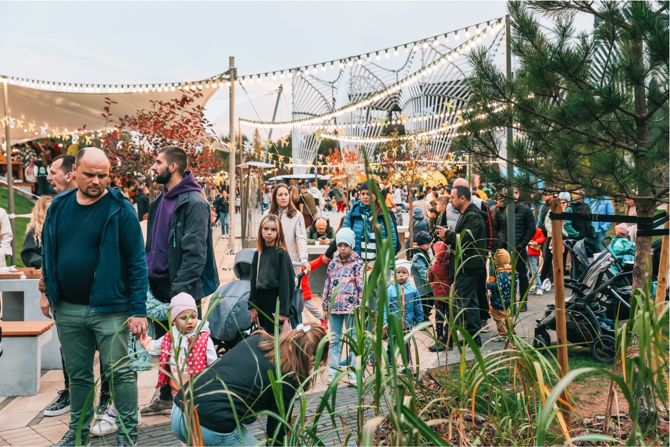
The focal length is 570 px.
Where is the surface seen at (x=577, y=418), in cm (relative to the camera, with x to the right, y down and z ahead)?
(145, 117, 340)

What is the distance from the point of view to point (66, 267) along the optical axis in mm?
3303

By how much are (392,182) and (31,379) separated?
45.8 feet

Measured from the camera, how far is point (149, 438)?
3.66 meters

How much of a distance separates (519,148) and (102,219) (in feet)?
8.55

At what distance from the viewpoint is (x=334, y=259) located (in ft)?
17.1

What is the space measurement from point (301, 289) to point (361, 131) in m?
37.7

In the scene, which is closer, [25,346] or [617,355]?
[617,355]

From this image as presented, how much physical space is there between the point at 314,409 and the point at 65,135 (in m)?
11.8

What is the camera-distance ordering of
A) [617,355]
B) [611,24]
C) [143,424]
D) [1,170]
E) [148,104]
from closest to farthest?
[617,355]
[611,24]
[143,424]
[148,104]
[1,170]

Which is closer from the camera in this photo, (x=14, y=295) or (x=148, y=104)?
(x=14, y=295)

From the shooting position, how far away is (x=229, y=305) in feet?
15.2

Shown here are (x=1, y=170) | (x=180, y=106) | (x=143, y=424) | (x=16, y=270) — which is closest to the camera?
(x=143, y=424)

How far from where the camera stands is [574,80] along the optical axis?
10.9ft

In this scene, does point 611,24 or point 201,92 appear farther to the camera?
point 201,92

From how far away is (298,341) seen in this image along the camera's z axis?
8.91ft

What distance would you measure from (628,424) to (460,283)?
10.1 ft

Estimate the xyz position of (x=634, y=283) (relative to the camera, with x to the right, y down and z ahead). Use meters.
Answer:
(1.99, 0.40, 3.77)

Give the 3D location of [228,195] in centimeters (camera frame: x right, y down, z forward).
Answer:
(-437, -113, 2314)

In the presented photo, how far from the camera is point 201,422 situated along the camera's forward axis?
2510mm

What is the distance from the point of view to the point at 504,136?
164 inches

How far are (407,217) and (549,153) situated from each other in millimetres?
19019

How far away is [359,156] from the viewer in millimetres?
28609
